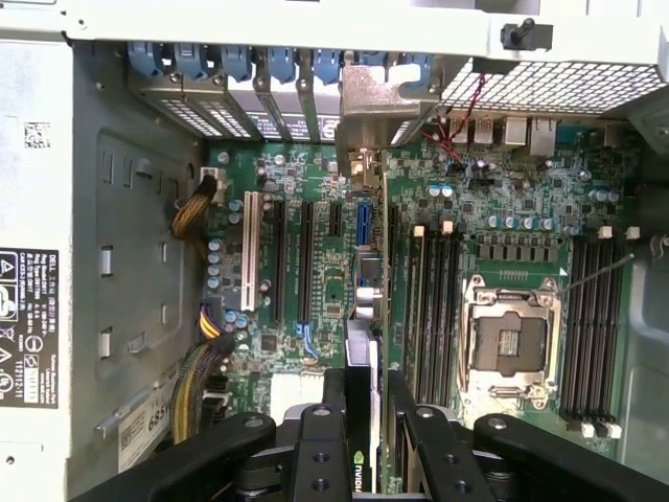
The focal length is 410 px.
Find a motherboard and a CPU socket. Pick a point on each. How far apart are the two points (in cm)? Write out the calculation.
Motherboard: at (491, 229), depth ≈ 30.6 cm
CPU socket: at (509, 335), depth ≈ 31.0 cm
Offset across the image ≈ 8.1 cm
Depth offset = 31.0 - 30.6 = 0.4 cm
Straight-line distance = sqrt(offset across the image^2 + depth offset^2) = sqrt(8.1^2 + 0.4^2) = 8.1 cm
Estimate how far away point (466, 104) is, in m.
0.255
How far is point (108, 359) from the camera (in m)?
0.194
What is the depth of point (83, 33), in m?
0.151
